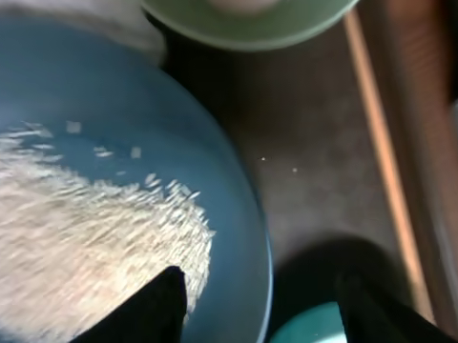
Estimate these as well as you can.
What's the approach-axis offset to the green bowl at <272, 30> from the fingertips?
70 mm ahead.

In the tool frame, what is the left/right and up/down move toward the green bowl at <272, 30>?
Shift 6 mm to the right and 69 mm up.

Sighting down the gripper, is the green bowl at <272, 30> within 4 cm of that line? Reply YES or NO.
NO

